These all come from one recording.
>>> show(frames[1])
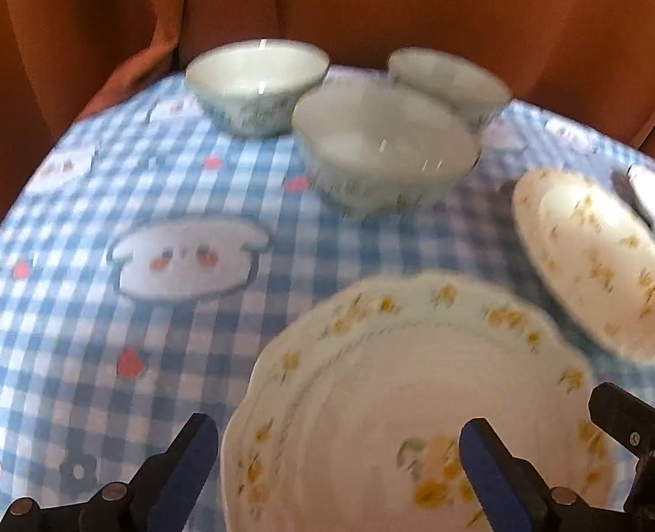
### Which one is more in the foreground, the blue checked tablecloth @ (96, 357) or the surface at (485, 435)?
surface at (485, 435)

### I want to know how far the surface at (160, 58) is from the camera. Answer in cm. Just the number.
34.7

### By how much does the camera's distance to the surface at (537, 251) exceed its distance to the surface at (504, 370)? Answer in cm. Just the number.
3.4

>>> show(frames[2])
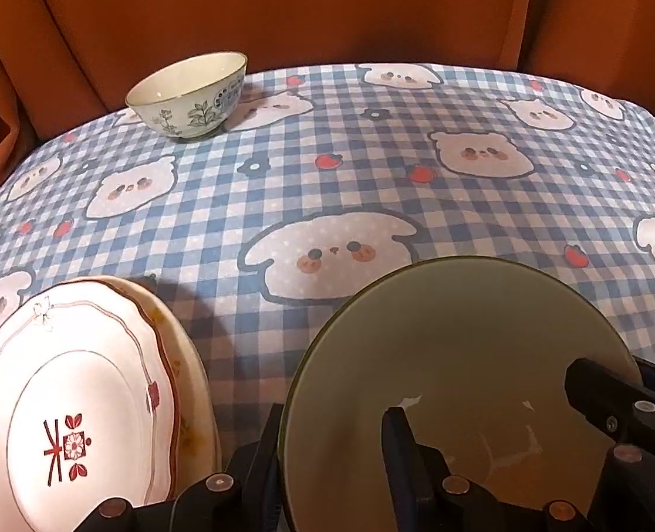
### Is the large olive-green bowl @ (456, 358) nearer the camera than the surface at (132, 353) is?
Yep.

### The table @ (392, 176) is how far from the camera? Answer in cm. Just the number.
28.2

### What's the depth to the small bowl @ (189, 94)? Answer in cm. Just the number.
26.6

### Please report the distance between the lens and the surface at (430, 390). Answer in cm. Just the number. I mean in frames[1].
18.4

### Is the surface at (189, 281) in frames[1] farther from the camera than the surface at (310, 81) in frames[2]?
Nope.

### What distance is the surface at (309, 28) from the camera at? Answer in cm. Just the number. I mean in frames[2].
38.6

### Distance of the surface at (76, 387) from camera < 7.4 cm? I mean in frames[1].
Nope.

